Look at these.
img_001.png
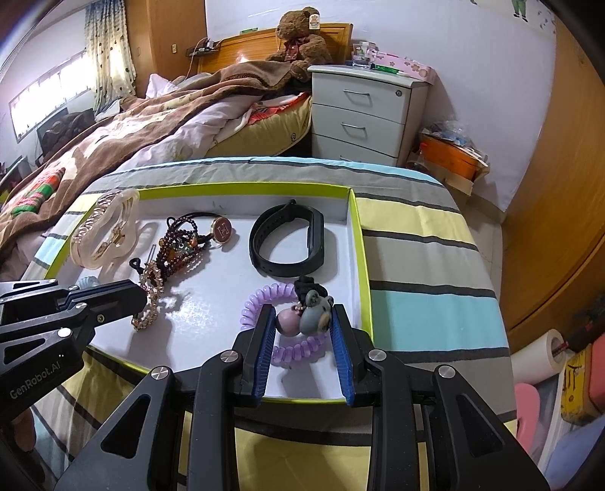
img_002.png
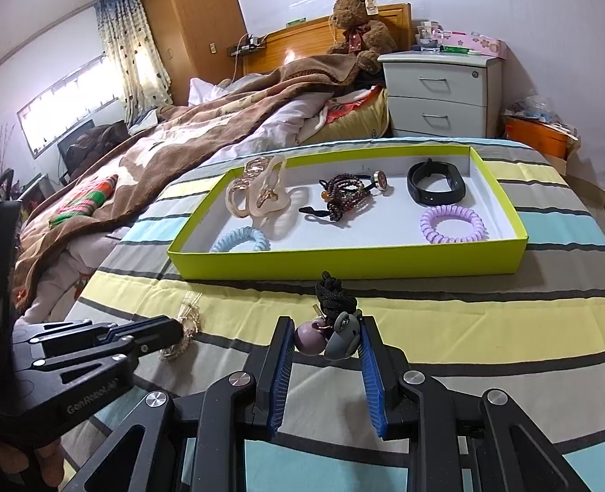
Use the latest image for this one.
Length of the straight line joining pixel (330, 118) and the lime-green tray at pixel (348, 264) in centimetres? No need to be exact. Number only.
83
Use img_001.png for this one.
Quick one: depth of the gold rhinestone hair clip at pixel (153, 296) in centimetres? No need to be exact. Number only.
14
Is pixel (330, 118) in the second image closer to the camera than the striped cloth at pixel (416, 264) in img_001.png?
no
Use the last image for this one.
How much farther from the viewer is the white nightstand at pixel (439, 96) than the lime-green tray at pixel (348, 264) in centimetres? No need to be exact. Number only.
60
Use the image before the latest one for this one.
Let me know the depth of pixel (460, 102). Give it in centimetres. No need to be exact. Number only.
73
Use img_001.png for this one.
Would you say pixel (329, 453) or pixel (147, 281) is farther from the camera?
pixel (147, 281)
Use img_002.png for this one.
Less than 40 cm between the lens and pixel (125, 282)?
yes
